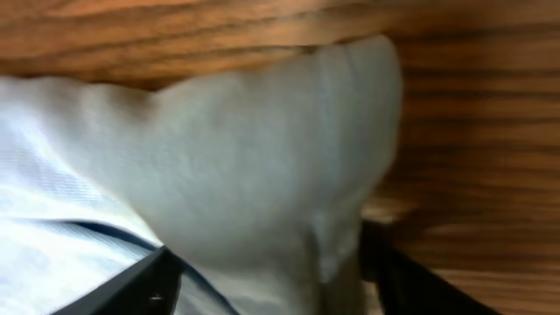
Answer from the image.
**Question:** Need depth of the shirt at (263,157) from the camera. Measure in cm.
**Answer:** 7.4 centimetres

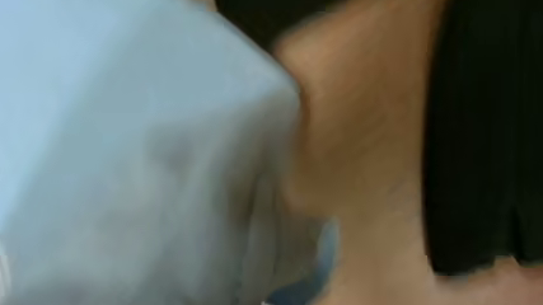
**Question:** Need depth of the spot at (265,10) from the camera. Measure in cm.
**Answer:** 20.5 centimetres

